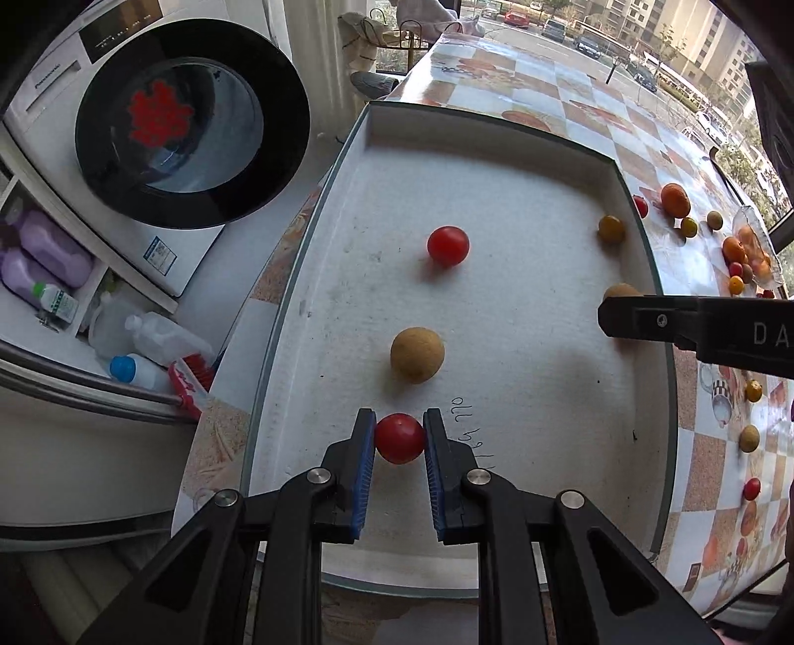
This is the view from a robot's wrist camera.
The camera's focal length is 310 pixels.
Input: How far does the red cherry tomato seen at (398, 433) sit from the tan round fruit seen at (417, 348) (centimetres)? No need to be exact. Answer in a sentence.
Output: As the crow flies, the tan round fruit seen at (417, 348) to the red cherry tomato seen at (398, 433) is 4cm.
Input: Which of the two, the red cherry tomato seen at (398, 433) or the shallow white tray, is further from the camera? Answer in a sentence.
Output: As for the red cherry tomato seen at (398, 433) and the shallow white tray, the farther away is the shallow white tray.
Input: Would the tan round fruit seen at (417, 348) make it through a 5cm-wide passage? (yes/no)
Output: Yes.
